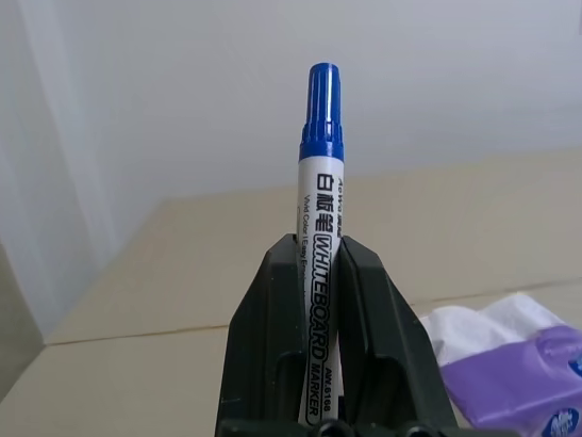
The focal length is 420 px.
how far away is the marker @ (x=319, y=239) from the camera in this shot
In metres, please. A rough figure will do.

Around 0.12 m

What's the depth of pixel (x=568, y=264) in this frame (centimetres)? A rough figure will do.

Around 47 cm

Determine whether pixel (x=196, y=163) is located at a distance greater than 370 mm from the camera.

Yes

